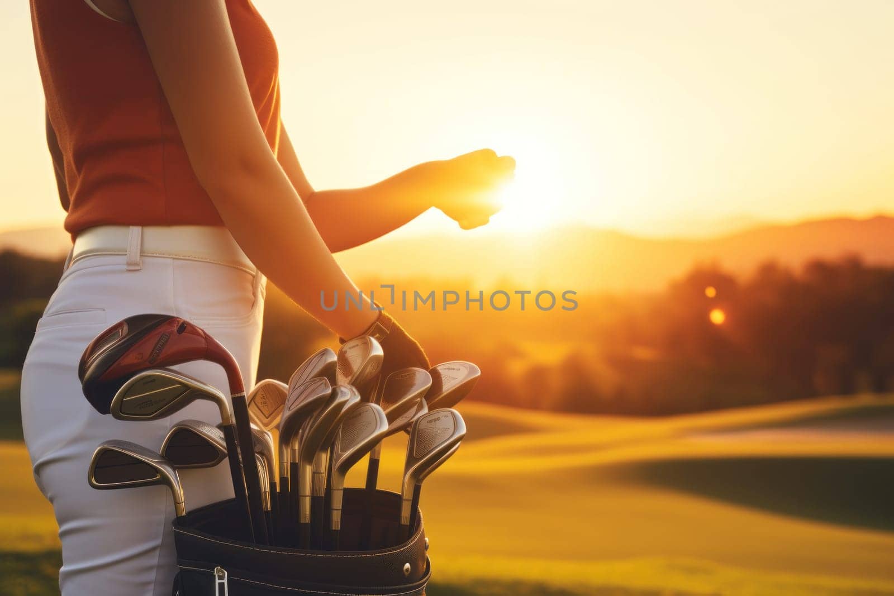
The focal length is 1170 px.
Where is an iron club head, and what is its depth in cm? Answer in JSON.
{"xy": [133, 470], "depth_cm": 136.1}
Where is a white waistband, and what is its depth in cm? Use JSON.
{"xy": [161, 245], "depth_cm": 146.2}
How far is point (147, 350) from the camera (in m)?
1.32
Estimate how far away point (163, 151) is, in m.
1.47
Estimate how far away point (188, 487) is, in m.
1.43
